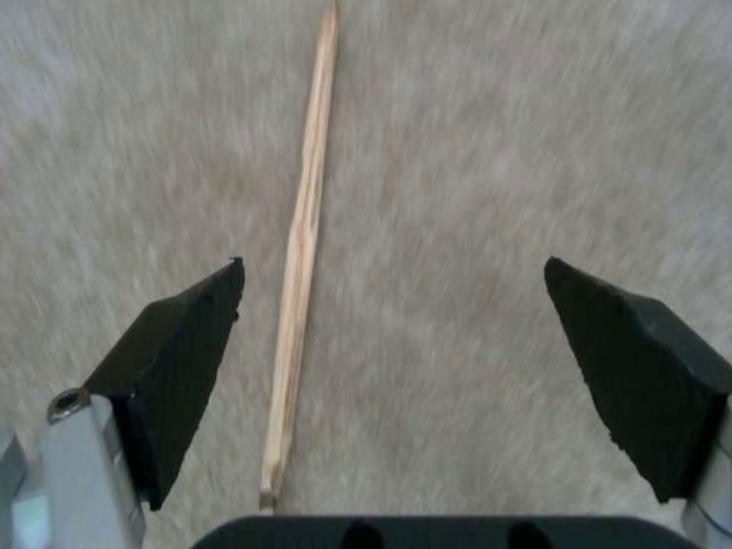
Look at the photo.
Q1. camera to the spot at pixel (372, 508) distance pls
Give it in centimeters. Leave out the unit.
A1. 19.5

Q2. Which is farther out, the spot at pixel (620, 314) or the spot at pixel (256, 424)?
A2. spot at pixel (256, 424)

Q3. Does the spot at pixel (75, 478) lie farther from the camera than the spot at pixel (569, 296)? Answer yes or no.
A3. no

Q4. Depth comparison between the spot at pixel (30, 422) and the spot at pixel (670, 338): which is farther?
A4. spot at pixel (30, 422)

